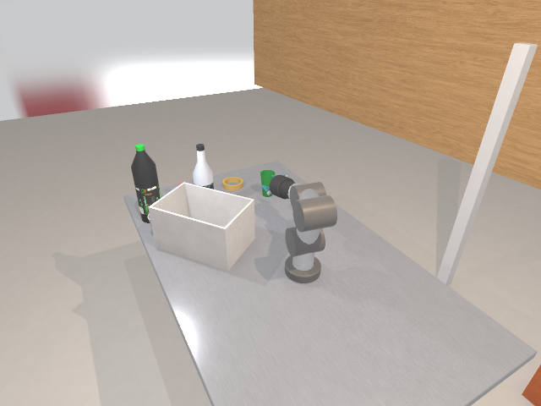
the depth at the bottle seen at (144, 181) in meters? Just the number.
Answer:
1.35
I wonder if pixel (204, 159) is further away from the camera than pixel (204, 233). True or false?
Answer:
true
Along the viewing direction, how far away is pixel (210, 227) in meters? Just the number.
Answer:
1.14
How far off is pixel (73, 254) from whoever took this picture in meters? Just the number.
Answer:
2.42
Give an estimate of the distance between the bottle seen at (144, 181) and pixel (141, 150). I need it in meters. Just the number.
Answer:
0.11
